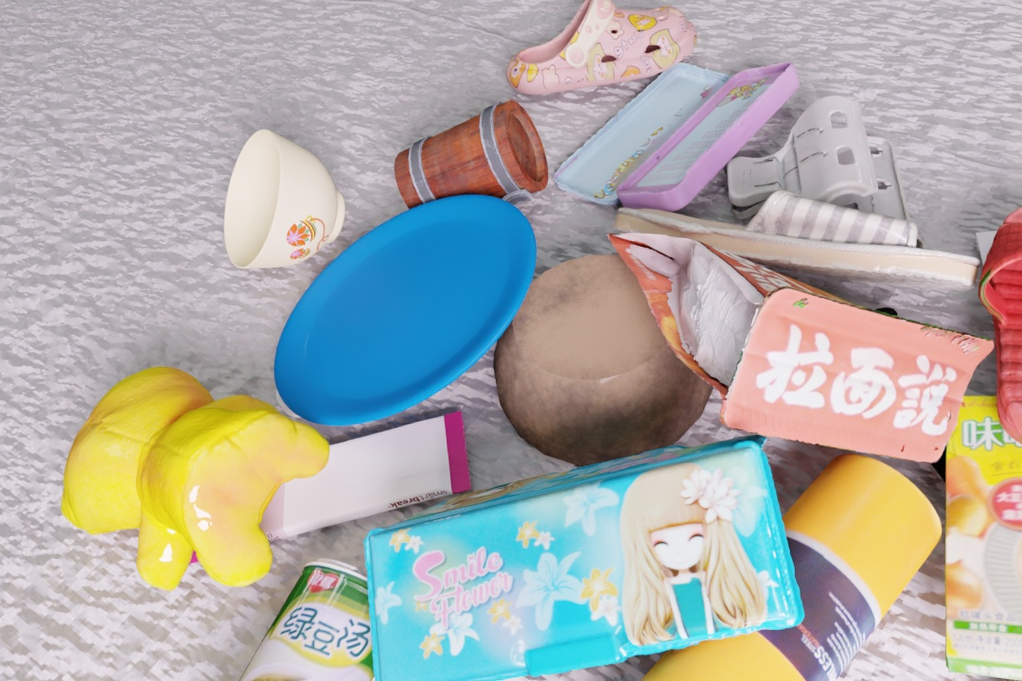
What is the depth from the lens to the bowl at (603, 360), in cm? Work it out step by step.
Edges: (543, 272), (663, 447)
Real span across the view ≈ 15.2 cm
Apparent span = √((663 − 543)² + (447 − 272)²) = 212 px
Focal length ≈ 870 px
Distance = focal length × real span ÷ apparent span = 870 × 15.2 ÷ 212 = 62.4 cm
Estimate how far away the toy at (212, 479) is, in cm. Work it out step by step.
Edges: (68, 453), (271, 561)
Real span across the view ≈ 15.1 cm
Apparent span = √((271 − 68)² + (561 − 453)²) = 230 px
Distance = focal length × real span ÷ apparent span = 870 × 15.1 ÷ 230 = 57.1 cm
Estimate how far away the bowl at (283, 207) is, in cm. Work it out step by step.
Edges: (268, 130), (268, 268)
Real span across the view ≈ 12.0 cm
Apparent span = 268 − 130 = 138 px
Distance = focal length × real span ÷ apparent span = 870 × 12.0 ÷ 138 = 75.7 cm
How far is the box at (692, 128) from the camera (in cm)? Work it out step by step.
Edges: (555, 180), (796, 74)
Real span across the view ≈ 24.1 cm
Apparent span = √((796 − 555)² + (180 − 74)²) = 263 px
Distance = focal length × real span ÷ apparent span = 870 × 24.1 ÷ 263 = 79.7 cm
